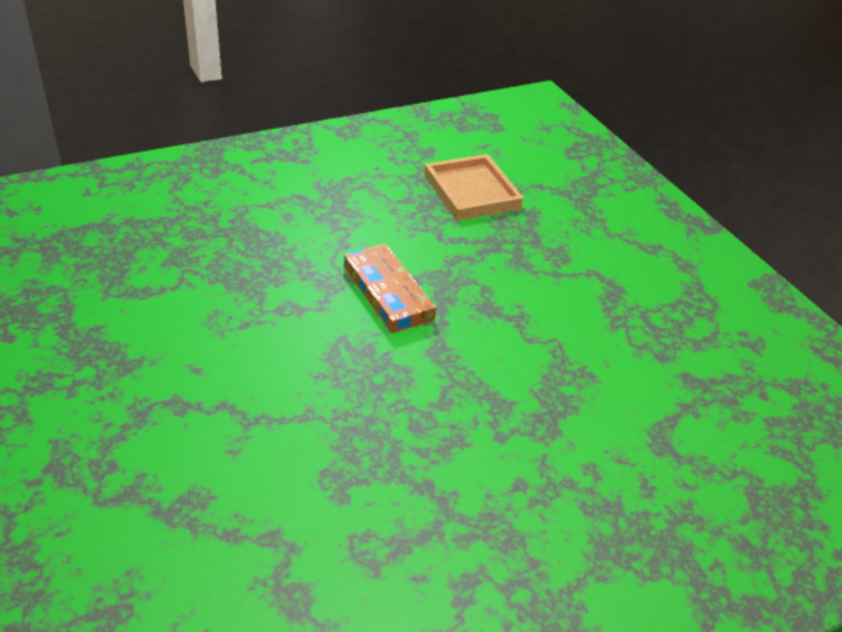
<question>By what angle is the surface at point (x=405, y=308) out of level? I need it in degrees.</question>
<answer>2</answer>
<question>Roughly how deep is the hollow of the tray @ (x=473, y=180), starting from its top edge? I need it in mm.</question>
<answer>11</answer>
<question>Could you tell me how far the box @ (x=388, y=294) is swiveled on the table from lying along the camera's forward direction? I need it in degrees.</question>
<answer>32</answer>
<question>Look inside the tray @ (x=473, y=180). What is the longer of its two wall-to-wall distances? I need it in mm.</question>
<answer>90</answer>
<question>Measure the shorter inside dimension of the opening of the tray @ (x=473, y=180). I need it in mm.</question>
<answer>76</answer>
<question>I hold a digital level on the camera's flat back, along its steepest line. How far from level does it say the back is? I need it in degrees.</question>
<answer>48</answer>
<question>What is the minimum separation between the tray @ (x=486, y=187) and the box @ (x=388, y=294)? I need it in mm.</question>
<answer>113</answer>
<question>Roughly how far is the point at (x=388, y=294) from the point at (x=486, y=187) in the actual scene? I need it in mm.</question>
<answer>257</answer>
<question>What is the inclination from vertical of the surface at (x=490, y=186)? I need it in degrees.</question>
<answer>89</answer>
